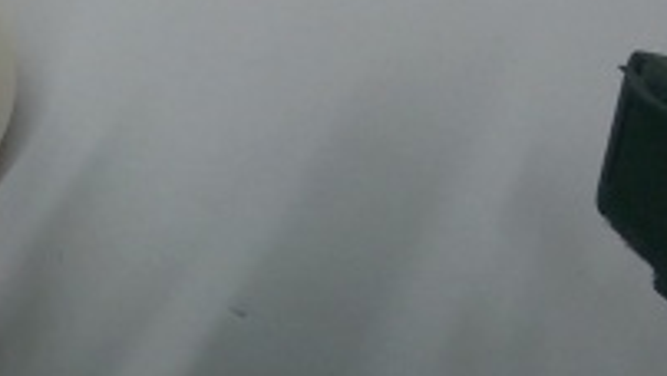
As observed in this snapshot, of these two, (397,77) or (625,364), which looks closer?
(625,364)

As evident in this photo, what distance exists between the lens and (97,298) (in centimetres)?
13.2

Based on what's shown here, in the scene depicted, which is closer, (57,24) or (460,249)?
(460,249)

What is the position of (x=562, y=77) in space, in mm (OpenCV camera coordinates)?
(43, -22, 142)

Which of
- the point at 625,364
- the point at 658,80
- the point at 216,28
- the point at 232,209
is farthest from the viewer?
the point at 216,28

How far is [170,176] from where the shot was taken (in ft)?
0.469

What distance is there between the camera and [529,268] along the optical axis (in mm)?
124

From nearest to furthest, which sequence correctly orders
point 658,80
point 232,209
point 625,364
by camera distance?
point 658,80
point 625,364
point 232,209

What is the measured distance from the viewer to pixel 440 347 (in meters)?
0.120

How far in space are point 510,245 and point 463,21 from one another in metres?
0.051

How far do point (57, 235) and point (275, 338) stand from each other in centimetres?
5.0

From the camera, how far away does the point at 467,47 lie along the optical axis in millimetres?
149

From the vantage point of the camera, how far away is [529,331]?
119mm

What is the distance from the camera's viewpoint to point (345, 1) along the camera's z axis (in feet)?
0.524

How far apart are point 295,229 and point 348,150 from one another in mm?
19

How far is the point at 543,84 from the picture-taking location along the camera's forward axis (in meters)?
0.142

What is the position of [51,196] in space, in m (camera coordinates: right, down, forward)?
(-0.059, 0.002, 0.144)

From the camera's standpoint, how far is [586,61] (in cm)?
14.3

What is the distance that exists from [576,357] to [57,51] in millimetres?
128

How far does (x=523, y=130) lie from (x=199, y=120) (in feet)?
0.210

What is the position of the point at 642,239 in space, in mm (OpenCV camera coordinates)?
(37, 6, 93)

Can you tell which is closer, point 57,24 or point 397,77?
point 397,77

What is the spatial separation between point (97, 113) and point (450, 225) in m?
0.080
